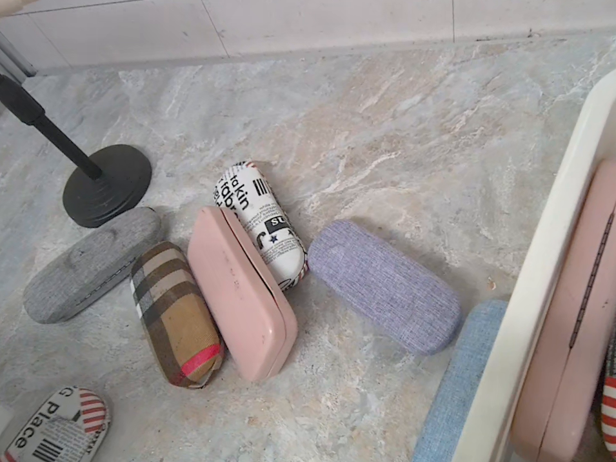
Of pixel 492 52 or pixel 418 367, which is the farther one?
pixel 492 52

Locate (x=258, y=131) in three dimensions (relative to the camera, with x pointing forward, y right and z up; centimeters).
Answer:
(58.3, -5.9, 11.4)

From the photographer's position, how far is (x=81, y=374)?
0.474 metres

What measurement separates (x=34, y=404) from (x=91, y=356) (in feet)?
0.228

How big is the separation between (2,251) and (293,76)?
433 millimetres

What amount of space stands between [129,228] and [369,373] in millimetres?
316

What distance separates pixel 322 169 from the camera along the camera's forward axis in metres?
0.513

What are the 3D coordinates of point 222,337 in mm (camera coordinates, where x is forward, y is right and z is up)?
(416, -79, -95)

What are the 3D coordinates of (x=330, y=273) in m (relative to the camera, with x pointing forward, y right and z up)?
(0.402, 0.022, -0.039)

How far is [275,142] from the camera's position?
56.2cm

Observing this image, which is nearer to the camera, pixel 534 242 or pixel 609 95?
pixel 534 242

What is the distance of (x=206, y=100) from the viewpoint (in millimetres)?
650

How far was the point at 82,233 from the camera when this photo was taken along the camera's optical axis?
593 millimetres

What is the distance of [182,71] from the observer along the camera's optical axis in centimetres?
70.5

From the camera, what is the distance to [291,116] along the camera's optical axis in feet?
1.891

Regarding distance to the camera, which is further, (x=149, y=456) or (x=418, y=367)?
(x=149, y=456)

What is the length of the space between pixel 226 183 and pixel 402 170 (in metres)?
0.192

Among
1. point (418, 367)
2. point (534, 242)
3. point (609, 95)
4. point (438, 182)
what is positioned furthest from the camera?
point (438, 182)

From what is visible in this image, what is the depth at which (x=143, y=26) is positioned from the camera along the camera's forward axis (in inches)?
27.65

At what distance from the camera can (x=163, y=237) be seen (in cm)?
54.3

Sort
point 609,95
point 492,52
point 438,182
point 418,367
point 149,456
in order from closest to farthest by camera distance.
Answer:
point 609,95
point 418,367
point 149,456
point 438,182
point 492,52

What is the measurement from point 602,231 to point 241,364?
0.966 ft

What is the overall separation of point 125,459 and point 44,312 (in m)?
0.181
